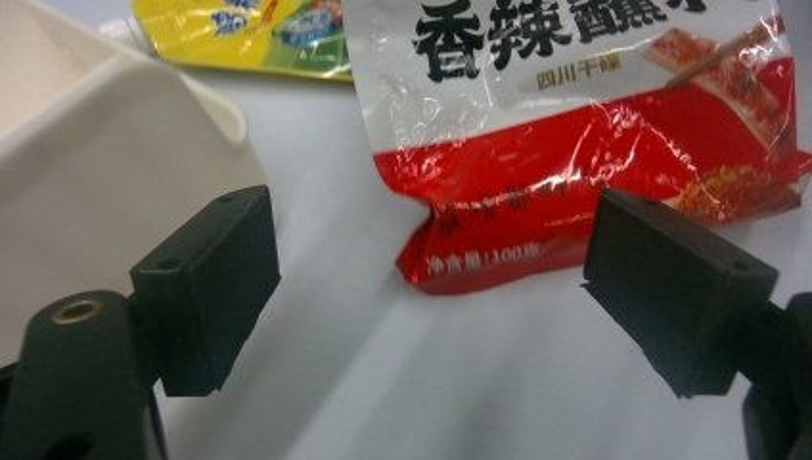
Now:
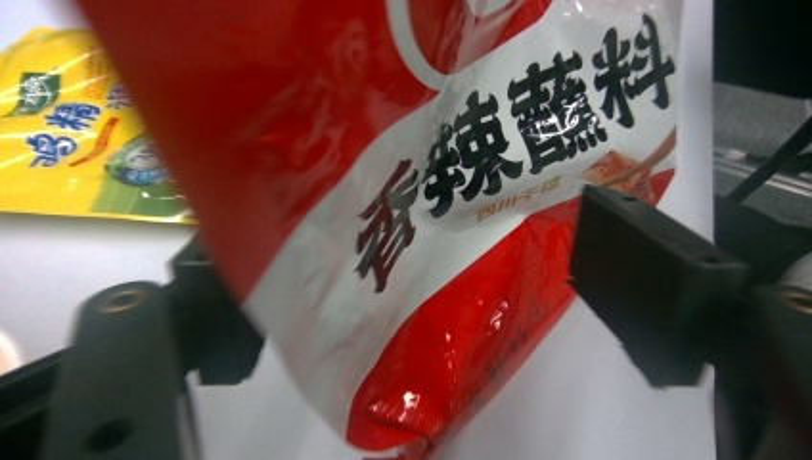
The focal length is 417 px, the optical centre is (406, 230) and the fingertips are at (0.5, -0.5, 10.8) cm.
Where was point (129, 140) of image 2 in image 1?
[288, 15]
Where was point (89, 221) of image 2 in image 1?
[260, 77]
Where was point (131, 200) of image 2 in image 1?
[292, 58]
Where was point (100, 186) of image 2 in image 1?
[268, 47]
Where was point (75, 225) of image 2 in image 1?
[250, 80]
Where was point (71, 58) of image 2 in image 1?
out of view
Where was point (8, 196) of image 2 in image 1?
[202, 54]
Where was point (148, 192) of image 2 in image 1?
[305, 52]
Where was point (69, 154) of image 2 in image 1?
[242, 27]
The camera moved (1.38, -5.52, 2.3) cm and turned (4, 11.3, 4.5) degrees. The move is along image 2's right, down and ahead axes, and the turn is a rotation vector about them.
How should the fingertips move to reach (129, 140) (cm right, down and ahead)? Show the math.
Same point in image 1: (288, 15)
Lens distortion: small
Without the rotation = (288, 15) rotated by (-4, -11.3, -4.5) degrees = (182, 48)
Parallax in y = 48 − 140 = -92 px
Pixels from centre = 48 − 230 = -182 px
Depth = (focal length × move down − pixels from centre × move ahead) / parallax = (417 × (-5.52) − (-182) × 2.3) / (-92) = (-2301.84 − (-418.6)) / (-92) = -1883.24 / (-92) = 20.5 cm
Right of the camera = (x − centre x) × depth / focal length = (129 − 406) × 20.5 / 417 = -13.6 cm
Down from the camera = (y − centre y) × depth / focal length = (140 − 230) × 20.5 / 417 = -4.4 cm
Offset = (right, down, depth) − fingertips = (-13.6, -4.4, 20.5) − (0.5, -0.5, 10.8) = (-14.1, -3.9, 9.7) cm
Between the fingers? no
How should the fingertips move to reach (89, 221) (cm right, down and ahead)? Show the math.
Same point in image 1: (260, 77)
Lens distortion: small
Without the rotation = (260, 77) rotated by (-4, -11.3, -4.5) degrees = (152, 112)
Parallax in y = 112 − 221 = -109 px
Pixels from centre = 112 − 230 = -118 px
Depth = (focal length × move down − pixels from centre × move ahead) / parallax = (417 × (-5.52) − (-118) × 2.3) / (-109) = (-2301.84 − (-271.4)) / (-109) = -2030.44 / (-109) = 18.6 cm
Right of the camera ≈ -14.3 cm
Down from the camera ≈ -0.4 cm
Offset = (right, down, depth) − fingertips = (-14.3, -0.4, 18.6) − (0.5, -0.5, 10.8) = (-14.8, 0.1, 7.8) cm
Between the fingers? no
